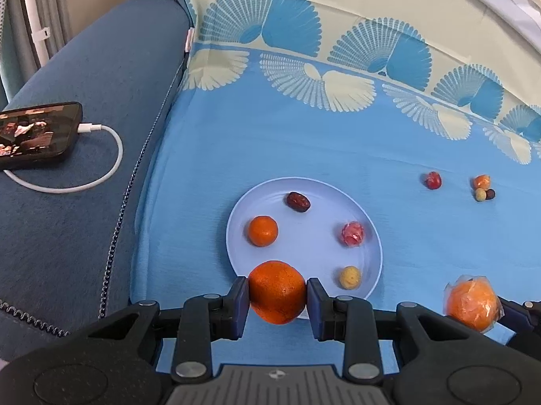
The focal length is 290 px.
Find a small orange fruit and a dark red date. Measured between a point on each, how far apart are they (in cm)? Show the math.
Small orange fruit: pixel (275, 287), depth ≈ 14.0 cm
Dark red date: pixel (297, 201), depth ≈ 38.9 cm
Difference in the image plane ≈ 5.7 cm
Depth difference = 38.9 - 14.0 = 24.9 cm
Straight-line distance = sqrt(difference in the image plane^2 + depth difference^2) = sqrt(5.7^2 + 24.9^2) = 25.5 cm
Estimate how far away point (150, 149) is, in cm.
38.4
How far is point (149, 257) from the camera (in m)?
0.310
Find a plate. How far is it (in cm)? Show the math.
Pixel: (308, 242)
Edge pixels: (229, 217), (382, 251)
Apparent size = sqrt((382 - 229)^2 + (251 - 217)^2) = 157 px
Actual size ≈ 19.8 cm
Distance = focal length * actual size / apparent size = 290 * 19.8 / 157 = 36.6 cm
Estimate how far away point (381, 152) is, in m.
0.510
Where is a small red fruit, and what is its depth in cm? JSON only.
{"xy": [433, 179], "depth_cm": 46.9}
